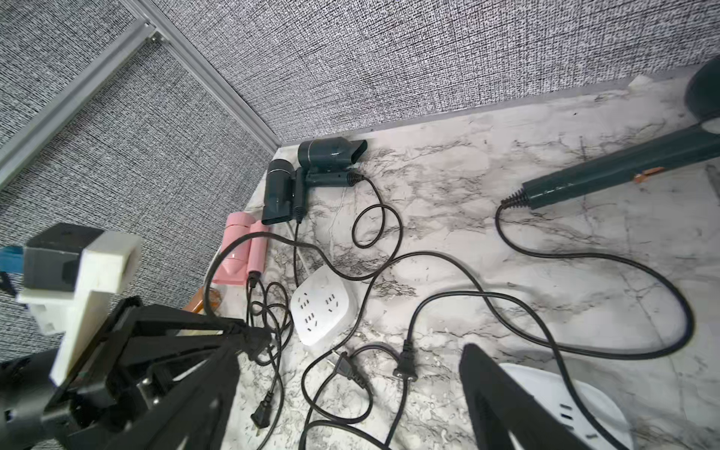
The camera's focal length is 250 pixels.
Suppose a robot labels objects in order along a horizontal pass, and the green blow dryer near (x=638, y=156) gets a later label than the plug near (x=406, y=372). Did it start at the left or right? Left
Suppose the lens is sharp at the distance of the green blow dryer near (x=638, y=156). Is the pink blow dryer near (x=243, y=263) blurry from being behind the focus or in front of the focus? Behind the focus
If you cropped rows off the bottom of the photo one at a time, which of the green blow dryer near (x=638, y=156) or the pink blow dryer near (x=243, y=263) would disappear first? The pink blow dryer
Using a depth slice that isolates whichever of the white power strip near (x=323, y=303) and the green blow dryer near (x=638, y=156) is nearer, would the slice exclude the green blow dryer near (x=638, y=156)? No
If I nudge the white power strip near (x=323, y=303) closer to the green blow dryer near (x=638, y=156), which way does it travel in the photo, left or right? Right
